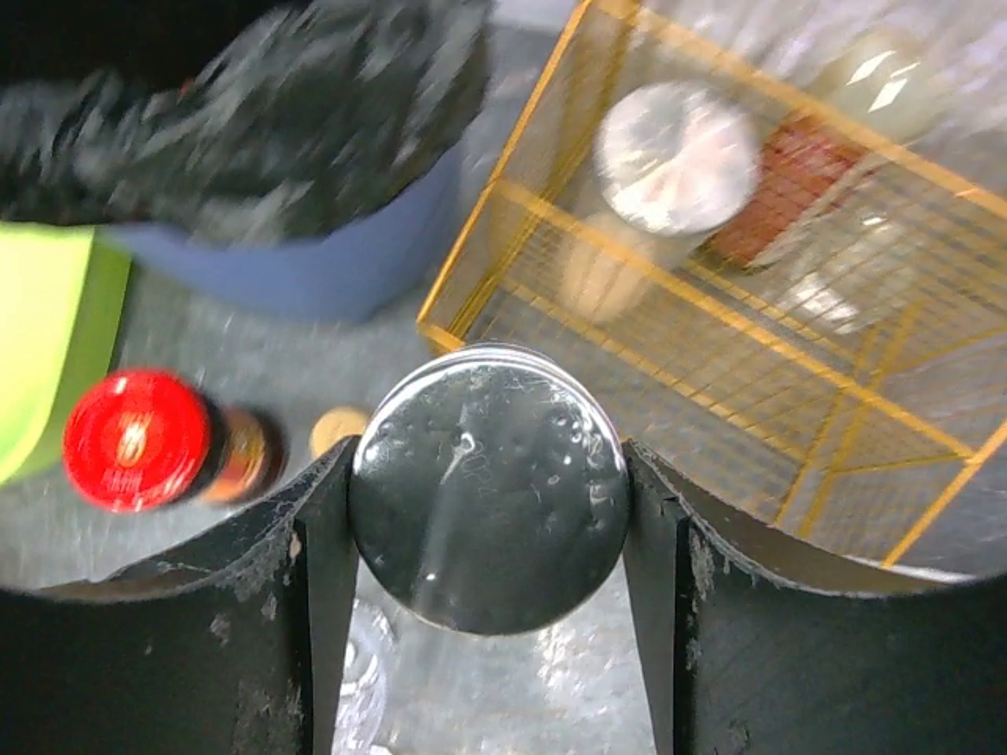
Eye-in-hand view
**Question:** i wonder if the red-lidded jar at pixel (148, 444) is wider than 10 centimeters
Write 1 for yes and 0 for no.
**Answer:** 0

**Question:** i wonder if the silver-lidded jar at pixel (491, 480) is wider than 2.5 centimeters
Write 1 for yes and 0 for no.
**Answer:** 1

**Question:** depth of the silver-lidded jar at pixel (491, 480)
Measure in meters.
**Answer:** 0.118 meters.

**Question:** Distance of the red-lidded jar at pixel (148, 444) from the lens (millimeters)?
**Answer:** The red-lidded jar at pixel (148, 444) sits about 284 millimeters away.

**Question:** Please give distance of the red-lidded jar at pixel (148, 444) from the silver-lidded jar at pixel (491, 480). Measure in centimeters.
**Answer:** Somewhere around 23.1 centimeters.

